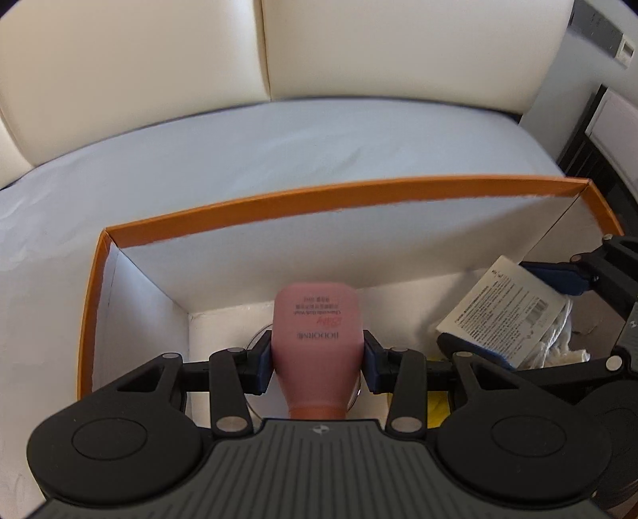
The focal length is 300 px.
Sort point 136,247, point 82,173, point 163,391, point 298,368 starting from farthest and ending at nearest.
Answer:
point 82,173, point 136,247, point 298,368, point 163,391

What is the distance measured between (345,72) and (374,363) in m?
0.377

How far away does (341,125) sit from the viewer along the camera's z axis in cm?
35.2

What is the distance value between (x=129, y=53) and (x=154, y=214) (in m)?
0.234

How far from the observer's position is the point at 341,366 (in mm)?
116

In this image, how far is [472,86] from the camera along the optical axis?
360 mm

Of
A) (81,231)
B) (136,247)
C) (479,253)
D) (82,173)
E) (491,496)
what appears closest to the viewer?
(491,496)

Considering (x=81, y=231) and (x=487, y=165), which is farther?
(x=487, y=165)

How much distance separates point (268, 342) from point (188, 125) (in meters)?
0.363

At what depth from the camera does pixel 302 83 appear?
1.163ft

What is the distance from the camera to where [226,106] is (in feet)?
1.211

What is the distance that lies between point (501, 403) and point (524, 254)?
215mm

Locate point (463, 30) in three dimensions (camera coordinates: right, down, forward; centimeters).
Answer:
(18.7, -31.5, 27.6)

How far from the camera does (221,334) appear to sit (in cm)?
21.4

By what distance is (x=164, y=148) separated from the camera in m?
0.333

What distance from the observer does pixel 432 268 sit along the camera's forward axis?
0.226m

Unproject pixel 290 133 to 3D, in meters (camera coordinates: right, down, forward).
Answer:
(-0.040, -0.160, 0.340)

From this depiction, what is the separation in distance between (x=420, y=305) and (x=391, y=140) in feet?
0.705

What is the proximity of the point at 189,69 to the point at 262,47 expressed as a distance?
10.1 centimetres

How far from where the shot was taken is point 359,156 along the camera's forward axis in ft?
1.052

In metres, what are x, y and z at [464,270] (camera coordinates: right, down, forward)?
(0.120, 0.004, 0.238)

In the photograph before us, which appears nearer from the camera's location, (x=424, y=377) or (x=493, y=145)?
(x=424, y=377)
